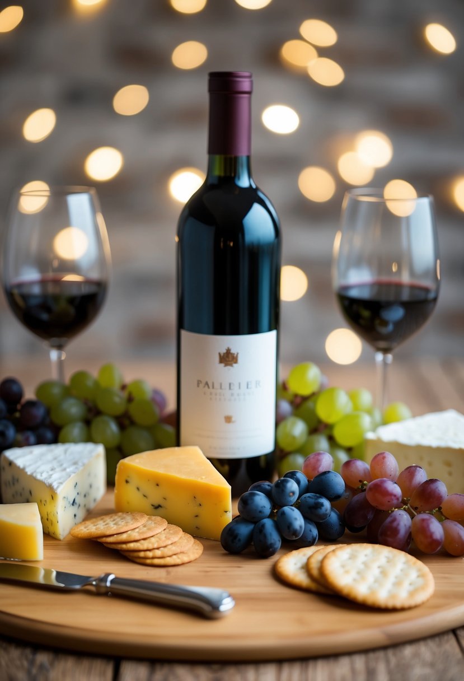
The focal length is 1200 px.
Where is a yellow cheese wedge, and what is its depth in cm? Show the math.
Pixel: (176, 489)
Edge pixels: (117, 469), (231, 509)
Apparent size = √((231 − 117)² + (509 − 469)²) = 121 px
Physical size ≈ 7.6 cm
Depth = focal length × physical size / apparent size = 1200 × 7.6 / 121 = 75.4 cm
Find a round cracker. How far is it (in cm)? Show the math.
Pixel: (378, 576)
Edge pixels: (322, 564), (433, 588)
Apparent size = √((433 − 322)² + (588 − 564)²) = 114 px
Physical size ≈ 6.3 cm
Depth = focal length × physical size / apparent size = 1200 × 6.3 / 114 = 66.3 cm
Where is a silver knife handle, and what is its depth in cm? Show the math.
Pixel: (168, 593)
Edge pixels: (92, 582), (233, 605)
Apparent size = √((233 − 92)² + (605 − 582)²) = 143 px
Physical size ≈ 7.8 cm
Depth = focal length × physical size / apparent size = 1200 × 7.8 / 143 = 65.5 cm
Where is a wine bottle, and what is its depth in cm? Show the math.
Pixel: (230, 299)
Edge pixels: (227, 71), (234, 494)
Apparent size = √((234 − 227)² + (494 − 71)²) = 423 px
Physical size ≈ 26.9 cm
Depth = focal length × physical size / apparent size = 1200 × 26.9 / 423 = 76.3 cm
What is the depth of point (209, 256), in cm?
75.7
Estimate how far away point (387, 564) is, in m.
0.679
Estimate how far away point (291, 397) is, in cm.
88.8
